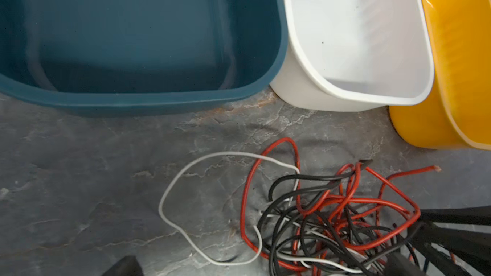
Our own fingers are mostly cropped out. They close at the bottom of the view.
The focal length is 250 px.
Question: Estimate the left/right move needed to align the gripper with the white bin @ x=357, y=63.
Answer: 11.9 cm right

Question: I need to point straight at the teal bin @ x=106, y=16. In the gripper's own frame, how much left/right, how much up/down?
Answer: 10.4 cm left and 7.8 cm up

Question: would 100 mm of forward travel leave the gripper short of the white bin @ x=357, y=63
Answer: yep

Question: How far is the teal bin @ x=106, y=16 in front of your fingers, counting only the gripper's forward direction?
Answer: 12.8 cm

